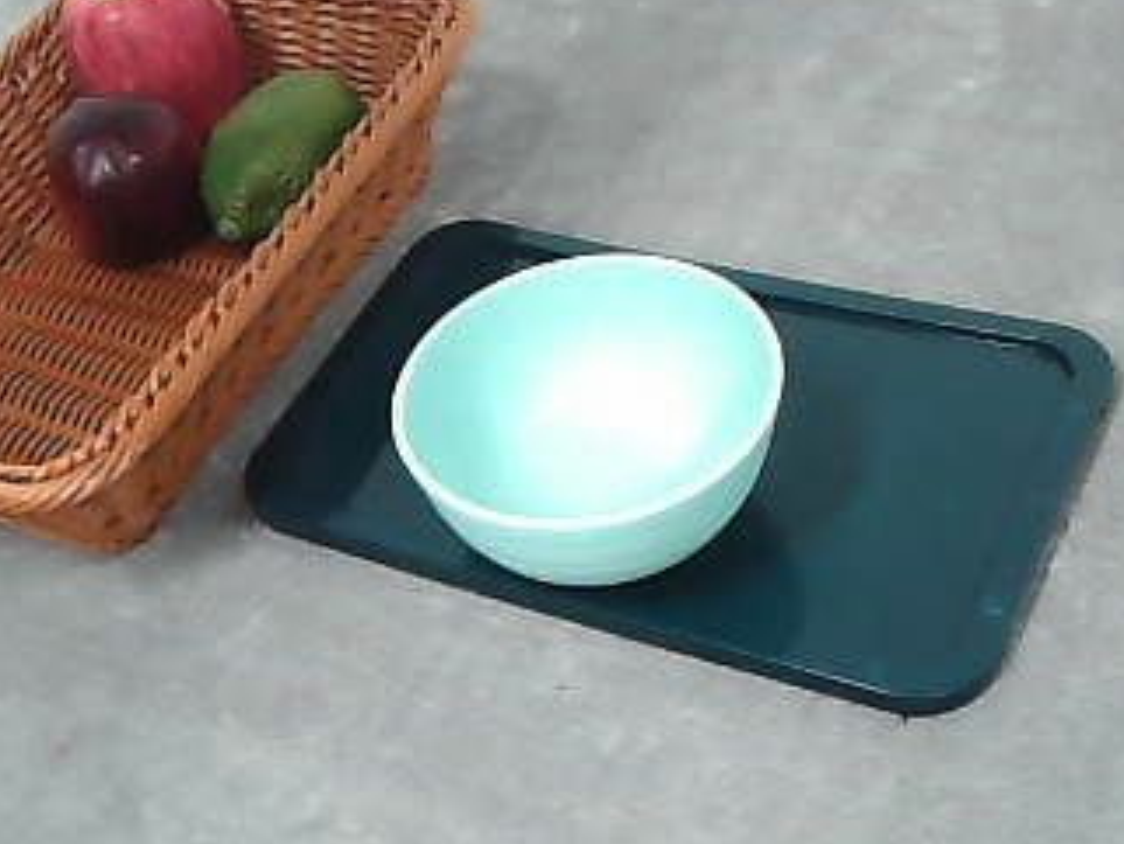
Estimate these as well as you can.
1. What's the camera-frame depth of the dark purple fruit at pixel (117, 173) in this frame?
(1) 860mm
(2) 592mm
2
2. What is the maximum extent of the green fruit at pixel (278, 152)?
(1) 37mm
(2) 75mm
2
